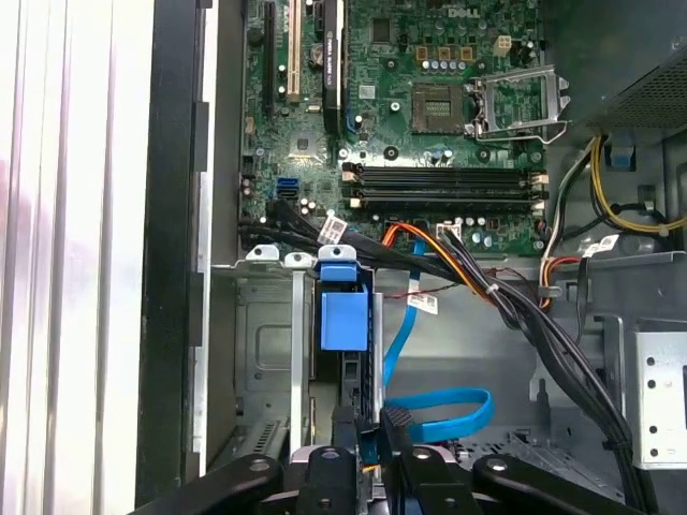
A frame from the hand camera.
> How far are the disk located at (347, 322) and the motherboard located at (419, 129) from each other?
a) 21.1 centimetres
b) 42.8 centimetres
a
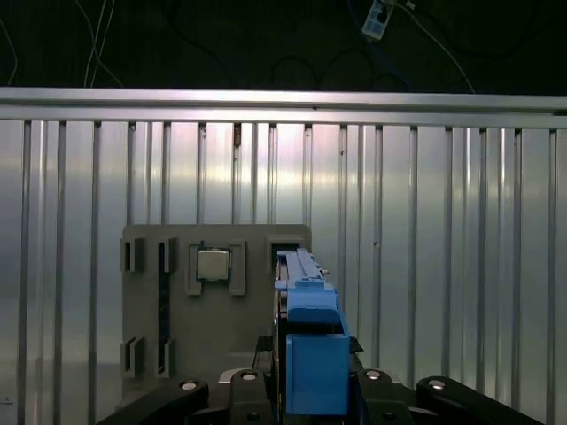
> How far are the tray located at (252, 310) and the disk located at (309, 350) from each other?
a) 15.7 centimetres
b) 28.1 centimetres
b
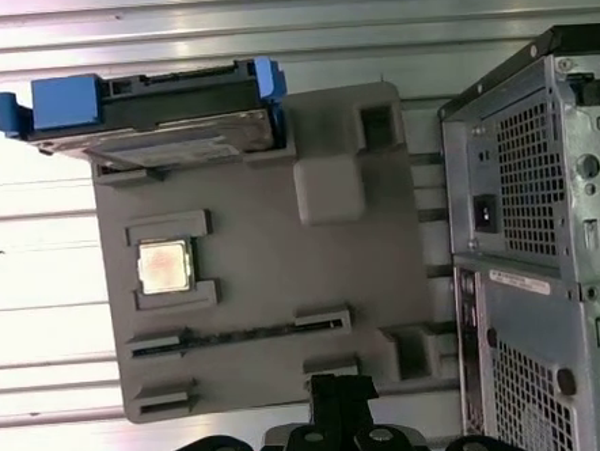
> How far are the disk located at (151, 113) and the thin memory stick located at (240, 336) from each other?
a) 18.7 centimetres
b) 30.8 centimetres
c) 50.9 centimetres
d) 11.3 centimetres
a
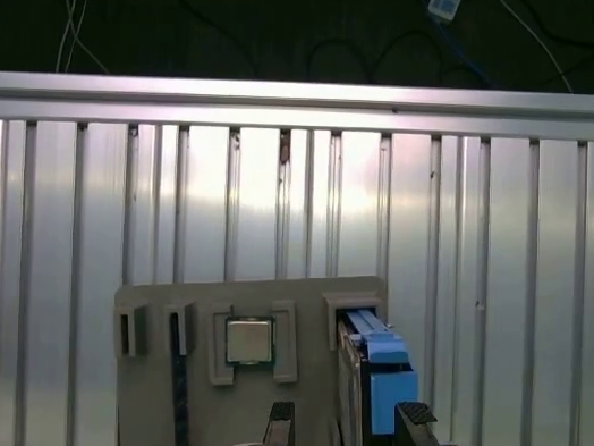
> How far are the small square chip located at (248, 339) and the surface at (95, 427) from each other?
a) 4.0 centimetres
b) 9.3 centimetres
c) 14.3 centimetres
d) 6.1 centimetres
c
